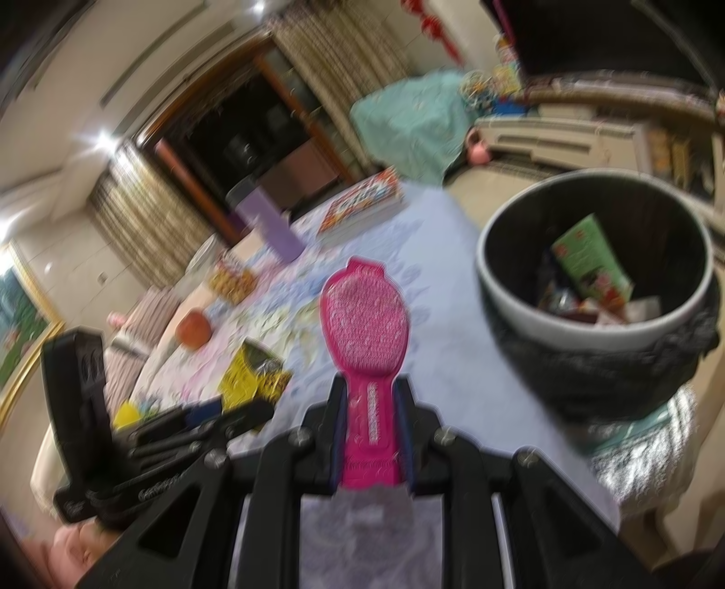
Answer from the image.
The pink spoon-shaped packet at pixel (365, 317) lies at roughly 5 inches from the camera.
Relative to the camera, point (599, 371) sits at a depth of 4 inches.
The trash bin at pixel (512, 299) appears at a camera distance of 6 inches.
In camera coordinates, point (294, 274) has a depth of 19 inches.
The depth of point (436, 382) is 7 inches.
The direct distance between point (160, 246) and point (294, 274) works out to 111 inches.
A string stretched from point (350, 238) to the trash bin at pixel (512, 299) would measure 13 inches.
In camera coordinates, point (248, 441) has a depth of 9 inches.
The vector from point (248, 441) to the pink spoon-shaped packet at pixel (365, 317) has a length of 8 inches.
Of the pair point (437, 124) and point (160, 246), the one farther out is point (160, 246).
